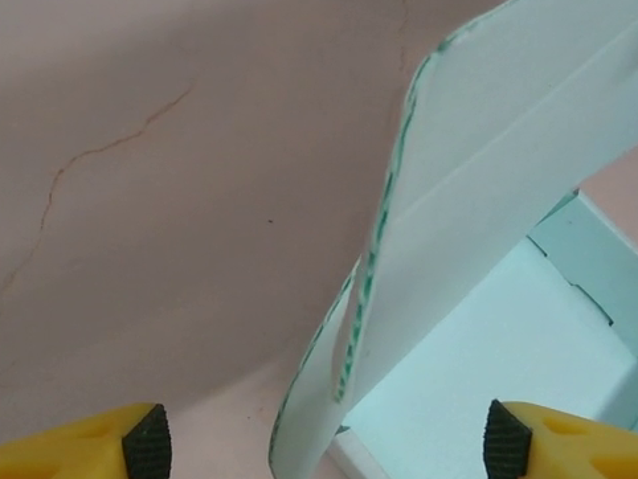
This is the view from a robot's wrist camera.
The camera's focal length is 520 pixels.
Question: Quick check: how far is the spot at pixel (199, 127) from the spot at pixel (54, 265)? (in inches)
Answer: Around 3.4 inches

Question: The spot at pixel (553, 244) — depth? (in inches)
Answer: Around 9.9 inches

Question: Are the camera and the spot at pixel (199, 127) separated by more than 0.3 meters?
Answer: No

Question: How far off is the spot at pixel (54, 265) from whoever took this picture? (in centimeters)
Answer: Around 20.3 centimeters

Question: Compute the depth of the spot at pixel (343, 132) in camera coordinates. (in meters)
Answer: Around 0.260 meters

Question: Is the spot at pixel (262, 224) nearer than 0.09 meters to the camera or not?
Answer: No

